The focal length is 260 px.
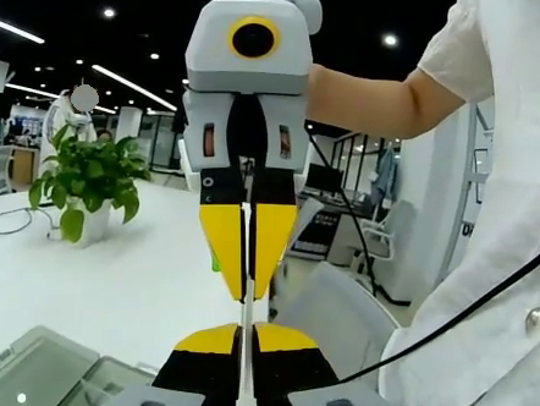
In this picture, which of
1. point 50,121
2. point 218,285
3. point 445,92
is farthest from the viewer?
point 50,121

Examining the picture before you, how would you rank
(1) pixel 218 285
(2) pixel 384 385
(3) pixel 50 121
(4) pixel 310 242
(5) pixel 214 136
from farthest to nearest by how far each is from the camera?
(4) pixel 310 242
(3) pixel 50 121
(1) pixel 218 285
(2) pixel 384 385
(5) pixel 214 136

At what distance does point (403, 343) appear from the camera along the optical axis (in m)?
0.18

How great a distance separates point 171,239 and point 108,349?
0.53 m

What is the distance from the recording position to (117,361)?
21.0cm

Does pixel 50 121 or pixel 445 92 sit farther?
pixel 50 121

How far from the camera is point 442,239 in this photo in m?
1.75

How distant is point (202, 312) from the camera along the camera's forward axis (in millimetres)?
433

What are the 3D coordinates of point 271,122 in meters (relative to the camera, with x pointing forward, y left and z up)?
(0.151, -0.002, 0.048)

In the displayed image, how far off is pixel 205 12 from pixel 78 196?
0.60m

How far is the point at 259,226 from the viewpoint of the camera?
123 mm

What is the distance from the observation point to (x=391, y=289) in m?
2.19

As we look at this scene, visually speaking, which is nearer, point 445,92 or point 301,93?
point 301,93

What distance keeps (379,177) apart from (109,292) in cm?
275.5

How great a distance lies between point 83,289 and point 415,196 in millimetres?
2567

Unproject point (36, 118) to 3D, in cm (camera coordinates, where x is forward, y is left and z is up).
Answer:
(344.6, 477.0, 184.7)

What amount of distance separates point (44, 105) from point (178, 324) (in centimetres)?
605.8

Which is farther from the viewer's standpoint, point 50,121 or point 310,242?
point 310,242

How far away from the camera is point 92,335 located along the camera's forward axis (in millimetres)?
274

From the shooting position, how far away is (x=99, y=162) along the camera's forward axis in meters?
0.53

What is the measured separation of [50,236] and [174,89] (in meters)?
5.13

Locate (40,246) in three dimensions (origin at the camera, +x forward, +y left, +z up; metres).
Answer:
(0.446, 0.569, -0.106)

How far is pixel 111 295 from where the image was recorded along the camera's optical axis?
39.1 cm
